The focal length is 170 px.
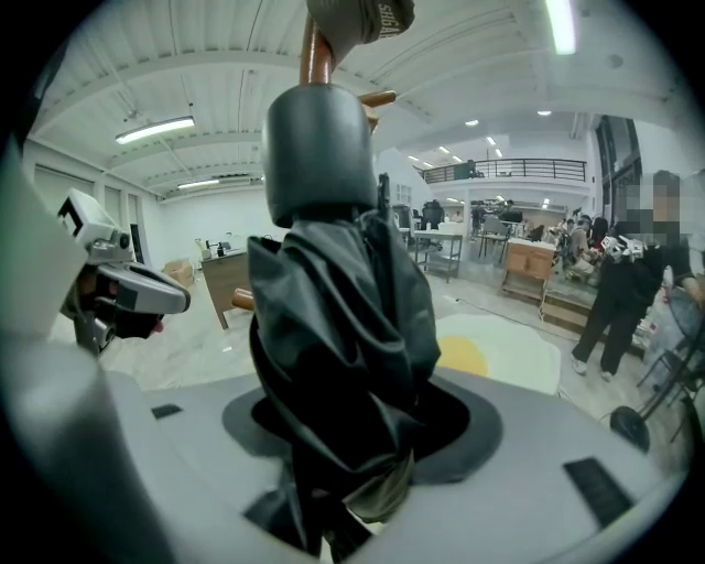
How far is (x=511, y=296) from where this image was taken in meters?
1.78

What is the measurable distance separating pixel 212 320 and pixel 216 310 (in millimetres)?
507

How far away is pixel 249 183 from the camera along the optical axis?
4.18 metres

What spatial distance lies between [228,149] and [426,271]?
4890mm

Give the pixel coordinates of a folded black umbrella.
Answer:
(343, 329)

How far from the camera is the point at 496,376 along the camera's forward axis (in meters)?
0.64

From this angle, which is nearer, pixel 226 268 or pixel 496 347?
pixel 496 347

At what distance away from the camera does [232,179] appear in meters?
3.67

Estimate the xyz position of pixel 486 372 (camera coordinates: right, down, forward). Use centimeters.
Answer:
(66.8, 48.9, 68.3)

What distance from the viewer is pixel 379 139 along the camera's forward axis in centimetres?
290.2

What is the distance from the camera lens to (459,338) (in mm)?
948

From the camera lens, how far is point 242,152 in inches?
107.78

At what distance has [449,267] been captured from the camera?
2.40 metres

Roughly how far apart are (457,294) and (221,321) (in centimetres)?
281.8

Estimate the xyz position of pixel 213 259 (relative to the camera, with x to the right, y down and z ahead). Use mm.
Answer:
(-1396, -201, 1268)

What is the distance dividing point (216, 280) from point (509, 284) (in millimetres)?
3485
